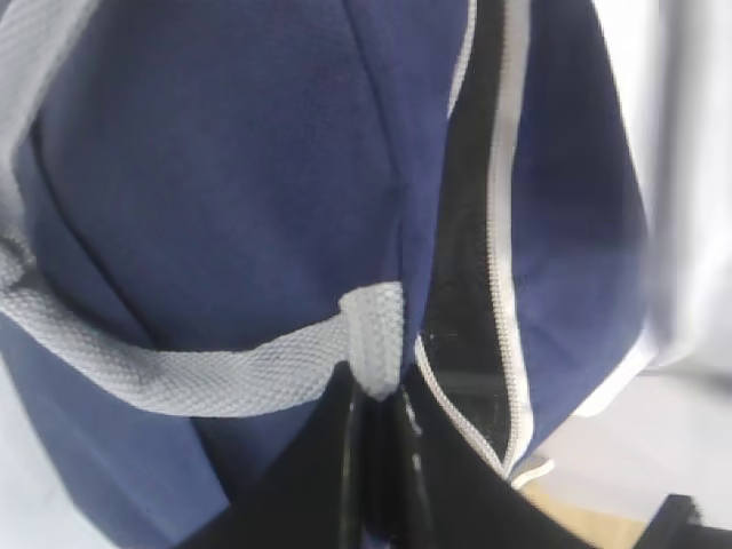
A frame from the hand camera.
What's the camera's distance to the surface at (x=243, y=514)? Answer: Depth: 0.067 metres.
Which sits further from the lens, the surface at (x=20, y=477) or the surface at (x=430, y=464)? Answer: It would be the surface at (x=20, y=477).
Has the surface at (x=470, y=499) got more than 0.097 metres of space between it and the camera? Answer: no
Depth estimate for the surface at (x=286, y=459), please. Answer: Maybe 0.081 metres.
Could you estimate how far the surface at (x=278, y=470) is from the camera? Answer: Roughly 0.078 metres from the viewpoint.
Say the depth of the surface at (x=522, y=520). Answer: Somewhere near 0.065 metres.
